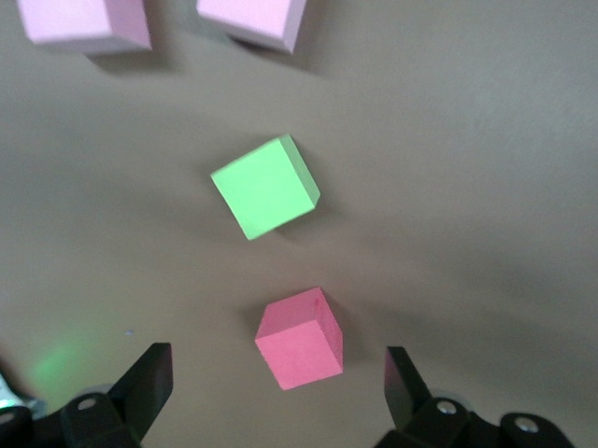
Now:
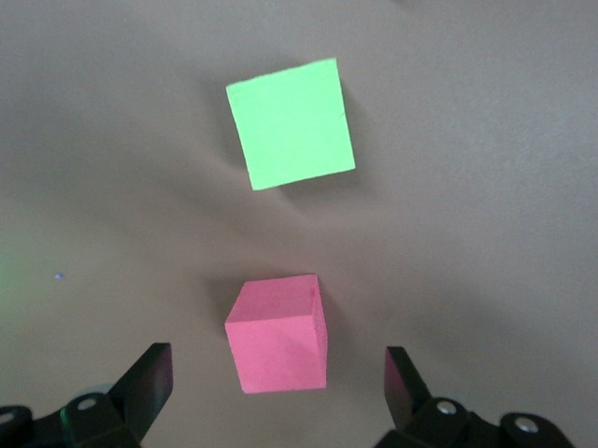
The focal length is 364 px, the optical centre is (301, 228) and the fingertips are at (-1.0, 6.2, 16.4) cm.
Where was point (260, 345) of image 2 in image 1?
[285, 350]
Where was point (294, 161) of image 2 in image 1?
[270, 214]
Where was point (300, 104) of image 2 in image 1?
[263, 174]
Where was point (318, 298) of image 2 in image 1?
[323, 305]
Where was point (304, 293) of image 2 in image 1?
[310, 304]
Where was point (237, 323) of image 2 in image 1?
[264, 337]
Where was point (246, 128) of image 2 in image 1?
[231, 200]
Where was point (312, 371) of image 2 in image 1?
[329, 362]
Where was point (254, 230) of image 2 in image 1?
[263, 264]
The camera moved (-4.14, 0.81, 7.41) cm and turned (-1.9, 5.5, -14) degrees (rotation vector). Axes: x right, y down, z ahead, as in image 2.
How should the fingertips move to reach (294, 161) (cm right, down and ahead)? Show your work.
Same point in image 1: (270, 214)
Lens distortion: small
Corrected for the turn = (270, 214) rotated by (1.9, -5.5, 14) degrees = (241, 190)
Shift in x = 241 - 294 = -53 px
Pixels from centre = 241 - 301 = -60 px
Depth = (focal length * move right - pixels from centre * move ahead) / shift = (364 * (-4.14) - (-60) * 7.41) / (-53) = (-1506.96 - (-444.6)) / (-53) = -1062.36 / (-53) = 20.0 cm
Right of the camera = (x - centre x) * depth / focal length = (294 - 301) * 20.0 / 364 = -0.4 cm
Down from the camera = (y - centre y) * depth / focal length = (161 - 228) * 20.0 / 364 = -3.7 cm
From the fingertips = (right, down, depth) - fingertips = (-0.4, -3.7, 20.0) - (-1.0, 6.2, 16.4) = (0.6, -9.9, 3.6) cm
Would the fingertips close on that exact spot? no
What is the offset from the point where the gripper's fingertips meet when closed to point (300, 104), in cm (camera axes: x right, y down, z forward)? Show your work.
Same point in image 1: (263, 174)
Lens distortion: small
Corrected for the turn = (263, 174) rotated by (1.9, -5.5, 14) degrees = (243, 149)
Shift in x = 243 - 300 = -57 px
Pixels from centre = 243 - 301 = -58 px
Depth = (focal length * move right - pixels from centre * move ahead) / shift = (364 * (-4.14) - (-58) * 7.41) / (-57) = (-1506.96 - (-429.78)) / (-57) = -1077.18 / (-57) = 18.9 cm
Right of the camera = (x - centre x) * depth / focal length = (300 - 301) * 18.9 / 364 = -0.1 cm
Down from the camera = (y - centre y) * depth / focal length = (104 - 228) * 18.9 / 364 = -6.4 cm
From the fingertips = (right, down, depth) - fingertips = (-0.1, -6.4, 18.9) - (-1.0, 6.2, 16.4) = (0.9, -12.6, 2.5) cm
Would the fingertips close on that exact spot? no
